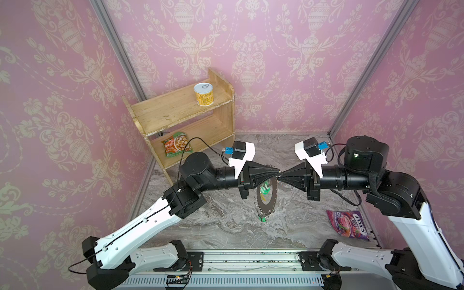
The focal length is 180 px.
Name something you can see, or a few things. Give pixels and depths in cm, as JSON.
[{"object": "yellow tin can", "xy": [204, 92], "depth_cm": 70.1}]
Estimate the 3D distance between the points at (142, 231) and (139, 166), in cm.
72.5
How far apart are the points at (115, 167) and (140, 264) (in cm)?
51.0
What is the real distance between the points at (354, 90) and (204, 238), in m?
1.103
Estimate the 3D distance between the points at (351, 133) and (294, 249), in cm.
74.8
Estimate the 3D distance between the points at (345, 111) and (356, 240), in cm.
71.4
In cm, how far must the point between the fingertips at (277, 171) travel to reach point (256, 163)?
5.8
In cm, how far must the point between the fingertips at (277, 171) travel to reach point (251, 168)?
7.2
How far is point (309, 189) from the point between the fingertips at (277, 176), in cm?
8.3
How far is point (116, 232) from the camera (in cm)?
40.9
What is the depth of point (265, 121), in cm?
120.0
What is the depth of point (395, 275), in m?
0.435
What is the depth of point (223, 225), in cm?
84.5
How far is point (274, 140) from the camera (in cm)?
120.3
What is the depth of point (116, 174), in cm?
83.4
